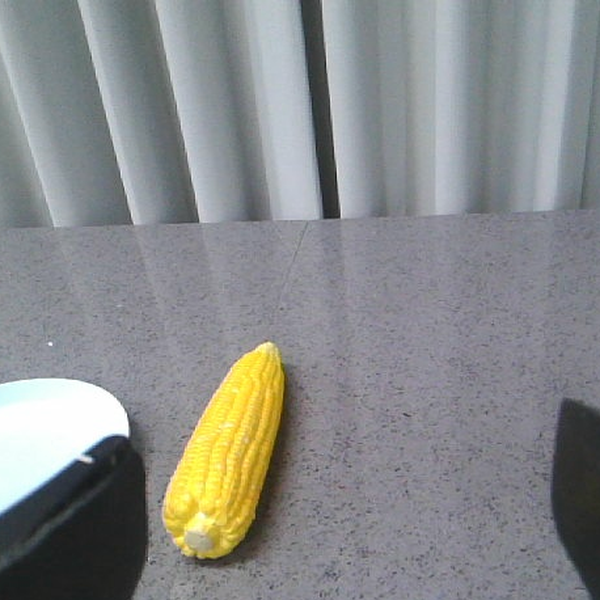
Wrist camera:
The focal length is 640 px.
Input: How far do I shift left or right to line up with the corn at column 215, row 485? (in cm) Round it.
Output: Left by 7 cm
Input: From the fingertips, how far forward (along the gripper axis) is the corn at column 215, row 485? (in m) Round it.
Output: 0.19 m
